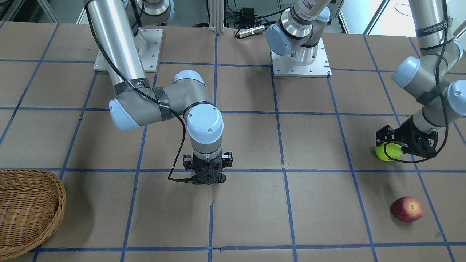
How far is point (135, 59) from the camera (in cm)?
55.9
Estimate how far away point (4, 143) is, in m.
0.864
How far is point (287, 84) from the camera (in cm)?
105.2
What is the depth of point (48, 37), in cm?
112.7
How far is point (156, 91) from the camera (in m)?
0.572
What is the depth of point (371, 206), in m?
0.819
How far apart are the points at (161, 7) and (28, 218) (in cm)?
79.5
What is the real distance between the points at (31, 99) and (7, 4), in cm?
214.1
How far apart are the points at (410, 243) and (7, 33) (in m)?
1.753
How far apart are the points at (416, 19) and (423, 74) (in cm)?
16.5
